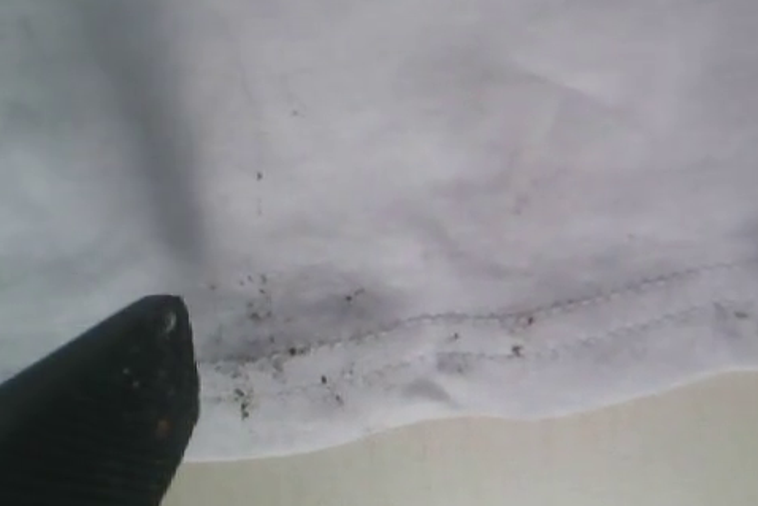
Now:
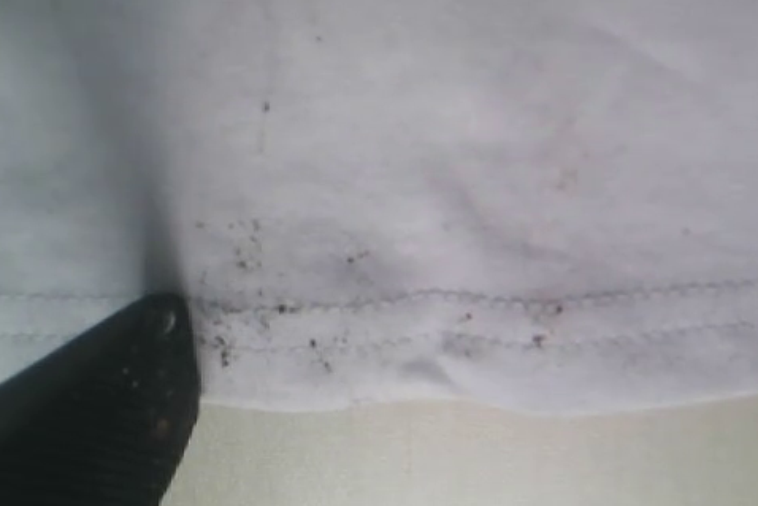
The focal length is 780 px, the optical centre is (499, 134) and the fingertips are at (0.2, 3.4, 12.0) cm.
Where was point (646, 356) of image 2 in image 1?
[615, 352]
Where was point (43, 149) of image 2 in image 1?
[72, 237]
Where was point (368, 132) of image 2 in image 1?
[348, 185]
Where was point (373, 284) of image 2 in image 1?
[371, 317]
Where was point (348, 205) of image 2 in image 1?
[339, 250]
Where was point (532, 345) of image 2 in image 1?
[512, 355]
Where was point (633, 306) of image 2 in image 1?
[596, 309]
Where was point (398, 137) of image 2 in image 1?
[374, 185]
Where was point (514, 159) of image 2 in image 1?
[475, 192]
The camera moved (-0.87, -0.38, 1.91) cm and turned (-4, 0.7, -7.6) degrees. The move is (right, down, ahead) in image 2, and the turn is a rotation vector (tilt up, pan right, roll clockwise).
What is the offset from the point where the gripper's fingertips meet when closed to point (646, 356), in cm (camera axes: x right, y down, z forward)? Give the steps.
Same point in image 1: (615, 352)
Lens distortion: small
Without the rotation = (615, 352) rotated by (4, -0.7, 7.6) degrees = (578, 307)
Disparity in x = 578 − 646 = -68 px
Pixels from centre = 578 − 499 = 79 px
Depth = (focal length × move right − pixels from centre × move ahead) / disparity = (780 × (-0.87) − 79 × 1.91) / (-68) = (-678.6 − 150.89) / (-68) = -829.49 / (-68) = 12.2 cm
Right of the camera = (x − centre x) × depth / focal length = (646 − 499) × 12.2 / 780 = 2.3 cm
Down from the camera = (y − centre y) × depth / focal length = (356 − 134) × 12.2 / 780 = 3.5 cm
From the fingertips = (right, down, depth) − fingertips = (2.3, 3.5, 12.2) − (0.2, 3.4, 12.0) = (2.1, 0.1, 0.2) cm
Would closing now pinch that exact spot? maybe
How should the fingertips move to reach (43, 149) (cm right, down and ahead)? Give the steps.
Same point in image 1: (72, 237)
Lens distortion: small
Without the rotation = (72, 237) rotated by (4, -0.7, 7.6) degrees = (55, 125)
Disparity in y = 125 − 149 = -24 px
Pixels from centre = 125 − 134 = -9 px
Depth = (focal length × move down − pixels from centre × move ahead) / disparity = (780 × (-0.38) − (-9) × 1.91) / (-24) = (-296.4 − (-17.19)) / (-24) = -279.21 / (-24) = 11.6 cm
Right of the camera = (x − centre x) × depth / focal length = (43 − 499) × 11.6 / 780 = -6.8 cm
Down from the camera = (y − centre y) × depth / focal length = (149 − 134) × 11.6 / 780 = 0.2 cm
From the fingertips = (right, down, depth) − fingertips = (-6.8, 0.2, 11.6) − (0.2, 3.4, 12.0) = (-7.0, -3.2, -0.4) cm
Would closing now pinch that exact spot? no
